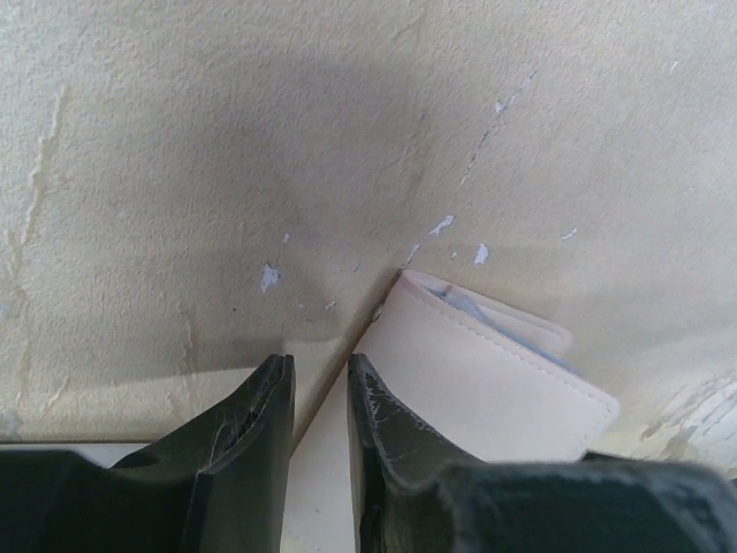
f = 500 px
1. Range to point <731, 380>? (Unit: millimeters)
312 mm.
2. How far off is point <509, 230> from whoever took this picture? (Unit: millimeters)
164 mm.
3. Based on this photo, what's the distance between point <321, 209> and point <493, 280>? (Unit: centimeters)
7 cm.
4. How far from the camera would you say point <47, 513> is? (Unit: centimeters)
3 cm.
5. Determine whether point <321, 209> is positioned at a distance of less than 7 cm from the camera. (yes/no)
No.
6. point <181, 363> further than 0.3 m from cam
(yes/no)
No.
